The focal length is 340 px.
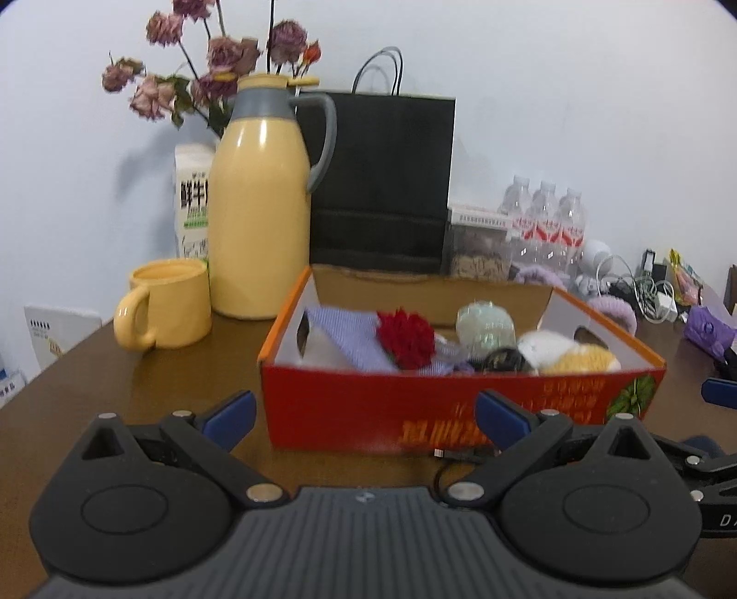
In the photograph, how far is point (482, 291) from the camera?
42.0cm

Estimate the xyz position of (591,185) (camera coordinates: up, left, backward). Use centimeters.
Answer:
(26.7, -49.2, -60.2)

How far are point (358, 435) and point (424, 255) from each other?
387 mm

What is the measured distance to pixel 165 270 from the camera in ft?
1.230

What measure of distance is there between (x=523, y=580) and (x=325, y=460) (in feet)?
0.650

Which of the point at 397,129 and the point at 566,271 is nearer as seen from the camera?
the point at 397,129

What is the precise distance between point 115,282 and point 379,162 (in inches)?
27.22

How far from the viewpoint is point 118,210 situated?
63.1 cm

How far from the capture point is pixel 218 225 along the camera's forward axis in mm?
389

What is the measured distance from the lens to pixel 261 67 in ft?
1.345

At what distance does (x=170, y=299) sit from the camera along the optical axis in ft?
1.040

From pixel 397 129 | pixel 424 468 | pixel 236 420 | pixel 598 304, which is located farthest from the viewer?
pixel 397 129

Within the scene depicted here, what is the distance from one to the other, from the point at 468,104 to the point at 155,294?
615 millimetres

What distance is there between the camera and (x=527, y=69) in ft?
1.711

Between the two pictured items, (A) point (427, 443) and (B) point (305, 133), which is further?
(B) point (305, 133)

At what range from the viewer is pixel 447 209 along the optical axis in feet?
1.699

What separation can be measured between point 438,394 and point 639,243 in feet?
2.617

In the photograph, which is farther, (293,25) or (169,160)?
(169,160)

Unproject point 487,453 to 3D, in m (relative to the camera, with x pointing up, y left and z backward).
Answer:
(-0.104, -0.086, -0.220)

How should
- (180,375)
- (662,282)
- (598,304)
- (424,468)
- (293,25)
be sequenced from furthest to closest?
1. (662,282)
2. (598,304)
3. (293,25)
4. (180,375)
5. (424,468)

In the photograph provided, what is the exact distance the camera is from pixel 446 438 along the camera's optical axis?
0.712 ft

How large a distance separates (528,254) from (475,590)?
665mm

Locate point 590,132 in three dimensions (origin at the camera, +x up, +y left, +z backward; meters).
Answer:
(0.382, -0.488, -0.559)
